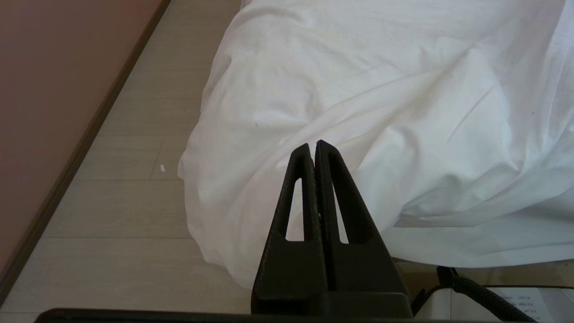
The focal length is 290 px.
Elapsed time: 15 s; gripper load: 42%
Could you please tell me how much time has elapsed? 15 s
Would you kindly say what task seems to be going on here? Possibly handling or arranging a cloth
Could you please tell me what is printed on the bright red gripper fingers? The gripper fingers are black rather than red, and no printing is visible on them.
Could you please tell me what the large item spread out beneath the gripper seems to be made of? Fabric
Is the point at (x=445, y=137) nearer the camera than the duvet at (x=277, y=112), or is it the reverse? point at (x=445, y=137)
Estimate the distance between the camera and the point at (x=229, y=97). [cm] Leave out the unit. 34.3
If I'm looking through this camera, how far away is the point at (x=63, y=213) (cm)? Leave out the unit. 91.9
